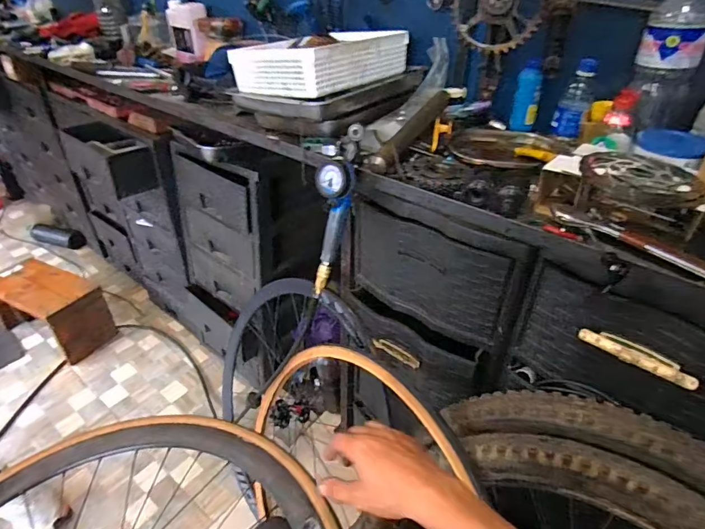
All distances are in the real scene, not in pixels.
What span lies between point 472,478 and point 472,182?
438 millimetres

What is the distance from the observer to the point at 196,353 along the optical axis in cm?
154.4

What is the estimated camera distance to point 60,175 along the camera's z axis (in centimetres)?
187.6

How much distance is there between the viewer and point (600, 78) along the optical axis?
2.625ft

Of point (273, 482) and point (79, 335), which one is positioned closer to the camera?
point (273, 482)

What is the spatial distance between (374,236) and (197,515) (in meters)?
0.847

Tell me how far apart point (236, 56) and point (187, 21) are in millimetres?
608

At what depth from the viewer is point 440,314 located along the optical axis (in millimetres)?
789

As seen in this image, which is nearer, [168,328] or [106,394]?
[106,394]

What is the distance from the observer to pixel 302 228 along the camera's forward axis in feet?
3.882

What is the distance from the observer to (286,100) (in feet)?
2.637

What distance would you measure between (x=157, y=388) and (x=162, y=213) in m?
0.570

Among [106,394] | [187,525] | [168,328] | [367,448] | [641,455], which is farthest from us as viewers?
[168,328]

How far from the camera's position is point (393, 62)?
3.146 feet

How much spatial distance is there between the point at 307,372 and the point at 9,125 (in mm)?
1809

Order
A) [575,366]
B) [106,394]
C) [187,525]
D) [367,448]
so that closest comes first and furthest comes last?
1. [367,448]
2. [575,366]
3. [187,525]
4. [106,394]

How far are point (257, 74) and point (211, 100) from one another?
27.8 centimetres

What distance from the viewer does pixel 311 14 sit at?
43.72 inches

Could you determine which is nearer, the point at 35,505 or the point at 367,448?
the point at 367,448

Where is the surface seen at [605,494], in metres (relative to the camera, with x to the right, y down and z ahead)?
(0.328, 0.298, 0.568)

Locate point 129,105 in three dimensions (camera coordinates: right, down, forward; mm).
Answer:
(-641, -457, 1260)

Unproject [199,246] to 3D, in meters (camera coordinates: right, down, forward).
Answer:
(-0.460, -0.055, 1.313)

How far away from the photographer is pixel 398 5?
3.298 feet
